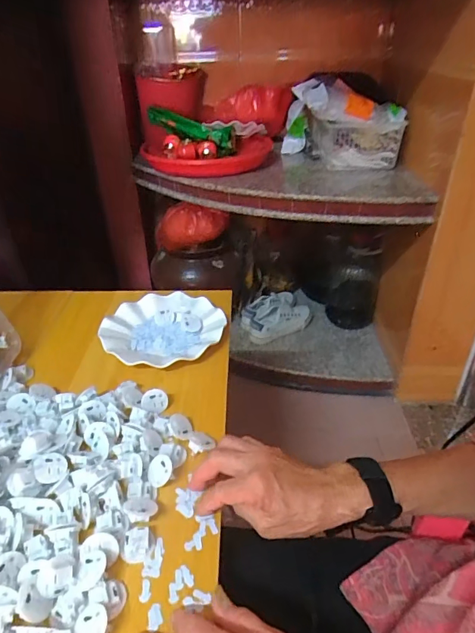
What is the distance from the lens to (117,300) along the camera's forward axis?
0.804 meters

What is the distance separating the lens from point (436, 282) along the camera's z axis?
1020mm

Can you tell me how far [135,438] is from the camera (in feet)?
1.592

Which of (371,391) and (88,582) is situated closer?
(88,582)

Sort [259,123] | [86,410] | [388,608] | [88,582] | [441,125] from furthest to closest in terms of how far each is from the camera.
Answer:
[259,123]
[441,125]
[86,410]
[388,608]
[88,582]

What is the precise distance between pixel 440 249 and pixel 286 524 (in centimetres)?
79.0

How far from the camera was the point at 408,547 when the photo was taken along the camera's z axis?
0.455 meters

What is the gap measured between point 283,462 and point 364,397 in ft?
3.055

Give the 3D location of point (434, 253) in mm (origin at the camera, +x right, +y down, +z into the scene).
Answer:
(447, -143, 975)

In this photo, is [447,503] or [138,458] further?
[138,458]

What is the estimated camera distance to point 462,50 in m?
0.879

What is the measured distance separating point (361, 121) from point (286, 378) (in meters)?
0.711

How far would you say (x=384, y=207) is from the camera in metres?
0.939

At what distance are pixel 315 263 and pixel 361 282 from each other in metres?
0.282

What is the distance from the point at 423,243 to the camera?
1.123 m

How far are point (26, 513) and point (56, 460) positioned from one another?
5.6cm

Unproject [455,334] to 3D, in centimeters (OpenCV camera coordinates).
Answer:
(55.5, 4.5, 109.5)

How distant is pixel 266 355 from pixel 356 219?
52.6 cm

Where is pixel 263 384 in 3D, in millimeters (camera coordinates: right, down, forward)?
(79, 204, 1283)

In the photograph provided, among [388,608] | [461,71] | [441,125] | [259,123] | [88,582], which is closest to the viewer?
[88,582]

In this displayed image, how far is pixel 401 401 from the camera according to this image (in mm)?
1233

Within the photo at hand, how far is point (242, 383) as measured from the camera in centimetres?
128.2
